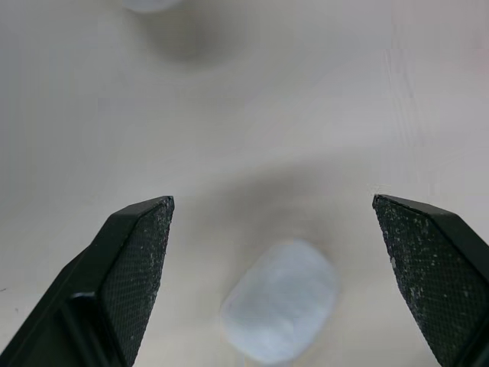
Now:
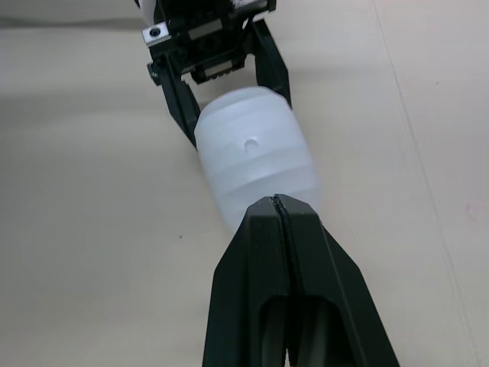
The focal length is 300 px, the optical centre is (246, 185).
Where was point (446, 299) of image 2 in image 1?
[390, 137]
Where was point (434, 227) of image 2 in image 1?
[380, 61]
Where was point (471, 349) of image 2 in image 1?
[411, 182]
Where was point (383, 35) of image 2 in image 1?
out of view
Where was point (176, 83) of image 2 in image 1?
out of view
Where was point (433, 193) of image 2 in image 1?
[380, 21]
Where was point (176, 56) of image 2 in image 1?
out of view
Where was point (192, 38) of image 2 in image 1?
out of view
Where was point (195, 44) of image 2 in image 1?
out of view
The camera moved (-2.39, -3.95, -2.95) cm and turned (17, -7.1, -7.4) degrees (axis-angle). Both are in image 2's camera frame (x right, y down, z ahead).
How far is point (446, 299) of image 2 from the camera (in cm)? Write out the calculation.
In image 1: (390, 137)
Lens distortion: small
Without the rotation = (390, 137) rotated by (-17, 7.1, 7.4) degrees = (440, 249)
Disparity in y = 249 − 299 = -50 px
Pixels from centre = 249 − 185 = 64 px
Depth = (focal length × move down − pixels from centre × move ahead) / disparity = (300 × (-3.95) − 64 × (-2.95)) / (-50) = (-1185 − (-188.8)) / (-50) = -996.2 / (-50) = 19.9 cm
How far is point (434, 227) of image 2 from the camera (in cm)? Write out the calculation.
In image 1: (380, 61)
Lens distortion: small
Without the rotation = (380, 61) rotated by (-17, 7.1, 7.4) degrees = (426, 172)
Disparity in y = 172 − 227 = -55 px
Pixels from centre = 172 − 185 = -13 px
Depth = (focal length × move down − pixels from centre × move ahead) / disparity = (300 × (-3.95) − (-13) × (-2.95)) / (-55) = (-1185 − 38.35) / (-55) = -1223.35 / (-55) = 22.2 cm
